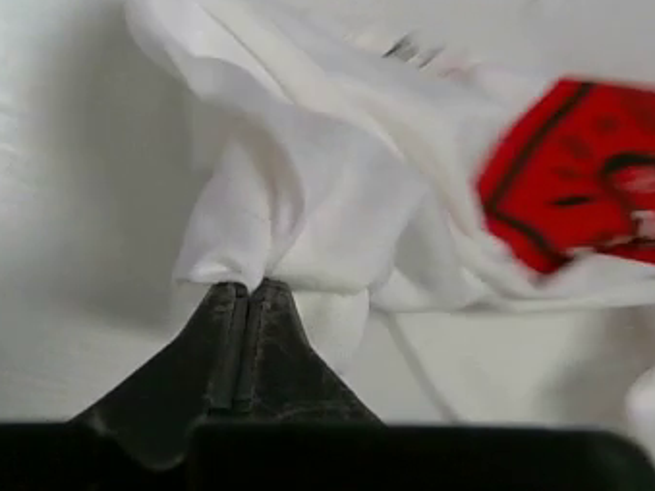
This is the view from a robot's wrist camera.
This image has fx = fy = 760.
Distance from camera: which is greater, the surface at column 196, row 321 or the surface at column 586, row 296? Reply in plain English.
Of the two, the surface at column 196, row 321 and the surface at column 586, row 296, the farther is the surface at column 586, row 296.

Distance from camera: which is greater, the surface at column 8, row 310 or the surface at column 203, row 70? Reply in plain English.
Of the two, the surface at column 8, row 310 and the surface at column 203, row 70, the farther is the surface at column 8, row 310.

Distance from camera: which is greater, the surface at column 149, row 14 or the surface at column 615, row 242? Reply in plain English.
Of the two, the surface at column 149, row 14 and the surface at column 615, row 242, the farther is the surface at column 615, row 242.

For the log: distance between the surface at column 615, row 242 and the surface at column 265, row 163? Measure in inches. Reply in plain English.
Between the surface at column 615, row 242 and the surface at column 265, row 163, the distance is 7 inches.

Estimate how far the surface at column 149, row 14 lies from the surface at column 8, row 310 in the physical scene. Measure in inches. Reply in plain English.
The 3D distance between the surface at column 8, row 310 and the surface at column 149, row 14 comes to 5 inches.

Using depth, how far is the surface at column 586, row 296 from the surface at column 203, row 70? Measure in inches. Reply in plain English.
The distance separating the surface at column 586, row 296 and the surface at column 203, row 70 is roughly 7 inches.

